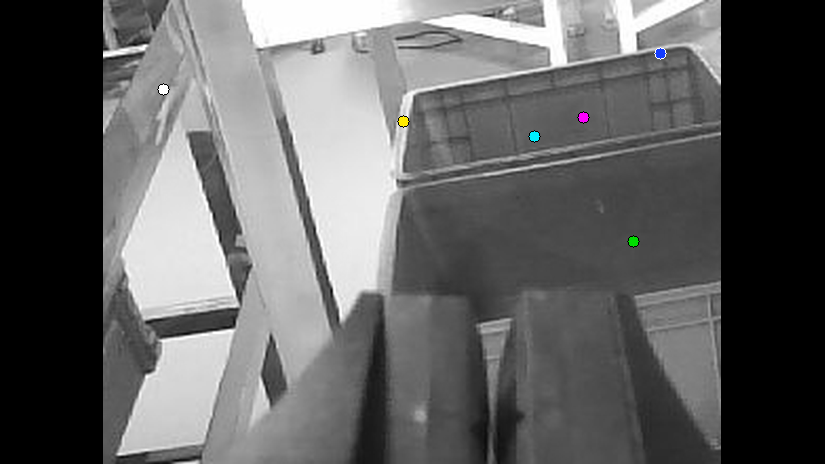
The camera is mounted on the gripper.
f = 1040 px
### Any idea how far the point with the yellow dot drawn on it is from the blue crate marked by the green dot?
0.35m

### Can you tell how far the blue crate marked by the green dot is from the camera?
1.16m

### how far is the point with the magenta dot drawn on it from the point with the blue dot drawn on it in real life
0.14m

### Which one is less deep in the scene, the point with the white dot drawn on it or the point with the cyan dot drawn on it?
the point with the white dot drawn on it

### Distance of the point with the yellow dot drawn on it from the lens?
1.34m

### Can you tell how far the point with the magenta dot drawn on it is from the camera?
1.46m

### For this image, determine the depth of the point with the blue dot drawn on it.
1.42m

